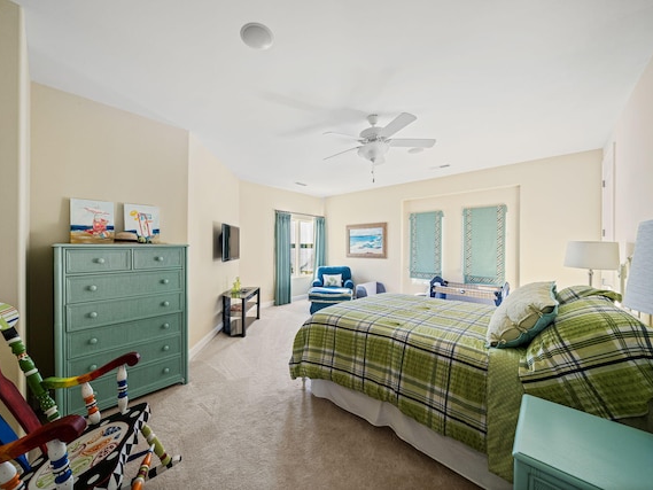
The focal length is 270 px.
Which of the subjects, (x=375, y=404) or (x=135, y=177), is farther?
(x=135, y=177)

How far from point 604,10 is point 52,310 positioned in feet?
13.8

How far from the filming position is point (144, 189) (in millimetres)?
2559

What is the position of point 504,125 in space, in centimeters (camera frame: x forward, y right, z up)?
(297, 190, 128)

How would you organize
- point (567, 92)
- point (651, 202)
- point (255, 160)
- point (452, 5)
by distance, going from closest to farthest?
point (452, 5) → point (651, 202) → point (567, 92) → point (255, 160)

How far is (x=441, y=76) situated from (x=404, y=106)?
442mm

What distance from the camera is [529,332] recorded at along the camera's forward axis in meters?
1.61

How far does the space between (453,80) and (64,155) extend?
3234mm

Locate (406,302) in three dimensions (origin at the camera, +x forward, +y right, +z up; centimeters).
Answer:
(284, 83, -60)

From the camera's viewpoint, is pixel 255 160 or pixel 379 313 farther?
pixel 255 160

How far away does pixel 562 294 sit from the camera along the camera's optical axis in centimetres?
212

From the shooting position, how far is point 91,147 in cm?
225

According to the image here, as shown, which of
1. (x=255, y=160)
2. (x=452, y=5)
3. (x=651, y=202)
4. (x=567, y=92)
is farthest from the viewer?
(x=255, y=160)

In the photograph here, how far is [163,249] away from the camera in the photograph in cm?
231

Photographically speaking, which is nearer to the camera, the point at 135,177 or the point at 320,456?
the point at 320,456

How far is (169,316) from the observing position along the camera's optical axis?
238 centimetres

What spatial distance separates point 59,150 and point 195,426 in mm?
2472

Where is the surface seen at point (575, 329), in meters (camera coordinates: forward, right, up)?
(1.40, 1.24, -0.43)

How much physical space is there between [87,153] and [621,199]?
4888 millimetres

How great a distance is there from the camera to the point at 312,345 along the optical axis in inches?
89.4

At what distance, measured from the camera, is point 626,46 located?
1.84 meters

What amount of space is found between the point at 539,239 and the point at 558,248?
24 centimetres

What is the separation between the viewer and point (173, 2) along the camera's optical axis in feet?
4.58
